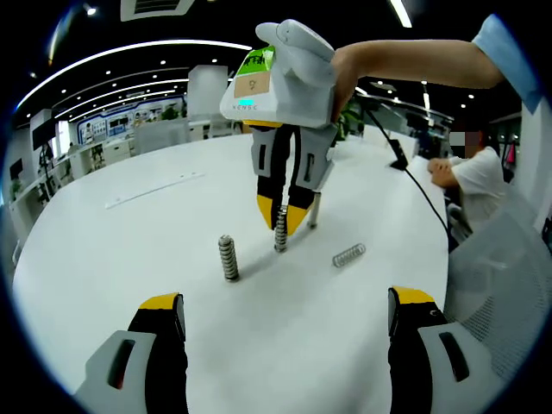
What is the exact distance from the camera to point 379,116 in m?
4.416

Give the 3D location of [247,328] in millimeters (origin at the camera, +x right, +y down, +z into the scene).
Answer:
(-34, 110, 144)

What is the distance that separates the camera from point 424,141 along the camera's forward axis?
3.563m

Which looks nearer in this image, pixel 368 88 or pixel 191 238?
pixel 191 238

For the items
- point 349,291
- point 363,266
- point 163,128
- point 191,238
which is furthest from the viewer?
point 163,128

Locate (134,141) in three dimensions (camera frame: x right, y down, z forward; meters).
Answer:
(-1.032, -0.477, 0.882)

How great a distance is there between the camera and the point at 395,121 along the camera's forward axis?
162.41 inches

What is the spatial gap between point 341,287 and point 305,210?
10.0 centimetres

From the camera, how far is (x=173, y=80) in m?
4.024

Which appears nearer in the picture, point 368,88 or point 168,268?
point 168,268

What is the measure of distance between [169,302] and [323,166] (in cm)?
15.7

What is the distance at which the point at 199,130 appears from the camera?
232.8 centimetres

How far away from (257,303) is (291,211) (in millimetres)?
103

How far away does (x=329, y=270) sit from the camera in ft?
0.706

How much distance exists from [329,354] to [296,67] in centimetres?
21.6

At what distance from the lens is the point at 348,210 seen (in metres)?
0.351

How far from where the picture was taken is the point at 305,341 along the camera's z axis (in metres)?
0.135

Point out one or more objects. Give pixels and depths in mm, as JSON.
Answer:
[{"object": "spring", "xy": [282, 228], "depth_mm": 221}]
